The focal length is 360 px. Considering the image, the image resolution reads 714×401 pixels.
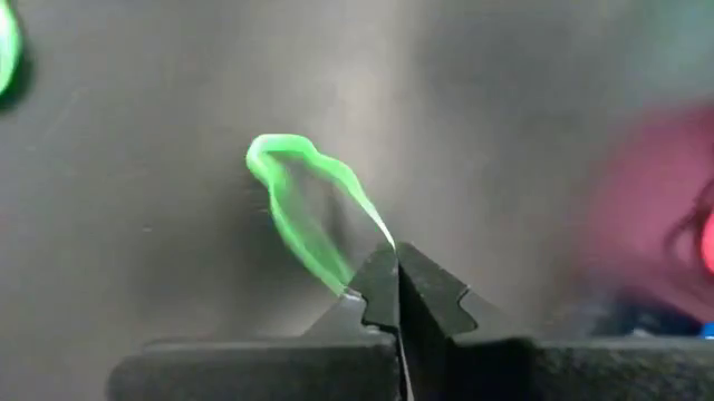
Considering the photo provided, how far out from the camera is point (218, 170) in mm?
133

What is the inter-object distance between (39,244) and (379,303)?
12.0 centimetres

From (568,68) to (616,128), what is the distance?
1.59 inches

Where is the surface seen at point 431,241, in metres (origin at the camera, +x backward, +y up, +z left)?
(-0.154, -0.017, -0.033)

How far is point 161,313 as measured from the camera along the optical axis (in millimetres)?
129

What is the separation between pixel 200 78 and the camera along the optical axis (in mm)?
130

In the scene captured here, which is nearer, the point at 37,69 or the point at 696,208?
the point at 37,69

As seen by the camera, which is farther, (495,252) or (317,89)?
(495,252)

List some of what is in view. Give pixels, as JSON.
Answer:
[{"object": "green rubber band", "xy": [307, 212]}]

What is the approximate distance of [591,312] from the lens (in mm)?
177

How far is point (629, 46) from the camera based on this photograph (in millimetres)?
179

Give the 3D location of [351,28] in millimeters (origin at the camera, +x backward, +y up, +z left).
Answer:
(-145, 69, 1)

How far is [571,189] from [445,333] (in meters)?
0.146

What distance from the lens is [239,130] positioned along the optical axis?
13.5 cm

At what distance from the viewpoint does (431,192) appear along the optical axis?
15.4cm

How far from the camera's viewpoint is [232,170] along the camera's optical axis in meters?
0.134

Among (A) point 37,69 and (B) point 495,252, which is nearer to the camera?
(A) point 37,69

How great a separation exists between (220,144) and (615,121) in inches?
7.28
